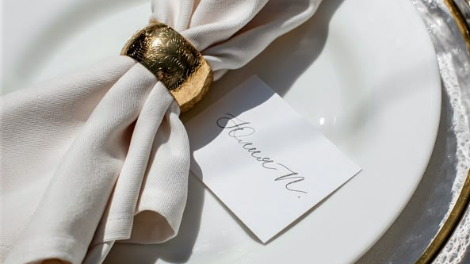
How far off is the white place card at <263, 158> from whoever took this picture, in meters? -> From the lens, the white place card at <263, 158> is about 0.583 meters away.
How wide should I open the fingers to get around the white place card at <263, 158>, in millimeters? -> Side to side, the width of the white place card at <263, 158> is about 73 millimeters.
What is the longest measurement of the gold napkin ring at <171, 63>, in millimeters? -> The length of the gold napkin ring at <171, 63> is about 45 millimeters.
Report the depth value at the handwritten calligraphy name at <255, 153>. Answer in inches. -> In camera coordinates, the handwritten calligraphy name at <255, 153> has a depth of 23.1 inches.
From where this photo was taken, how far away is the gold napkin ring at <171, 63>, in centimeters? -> The camera sees the gold napkin ring at <171, 63> at a depth of 58.7 centimeters.
